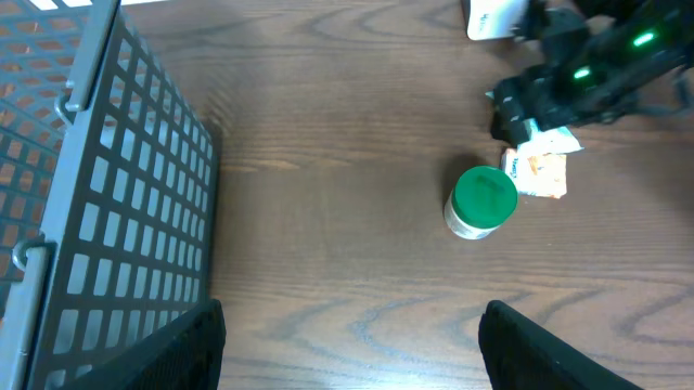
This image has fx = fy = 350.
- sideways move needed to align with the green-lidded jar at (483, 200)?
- 14.0 centimetres right
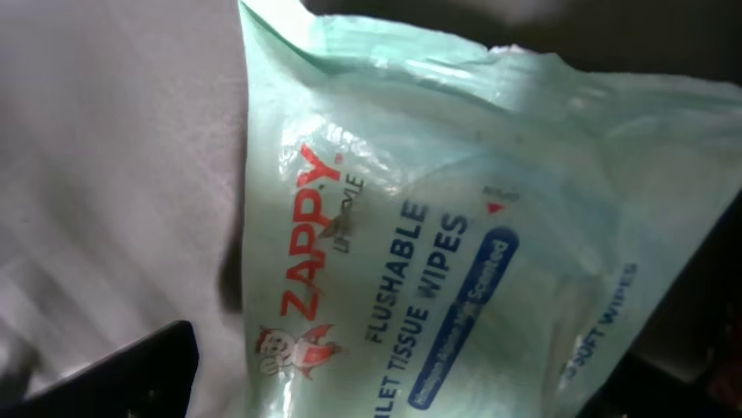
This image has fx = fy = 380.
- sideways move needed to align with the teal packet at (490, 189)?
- 2.3 centimetres right
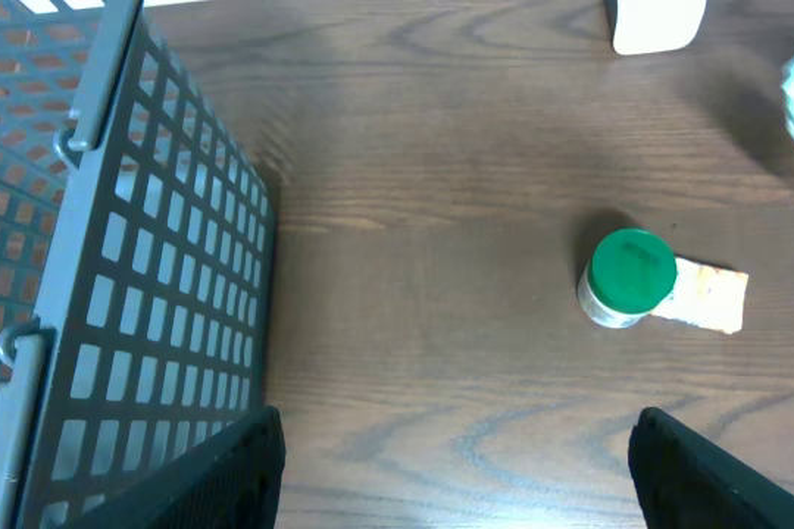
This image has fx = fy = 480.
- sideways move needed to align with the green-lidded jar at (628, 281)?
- 13.5 centimetres right
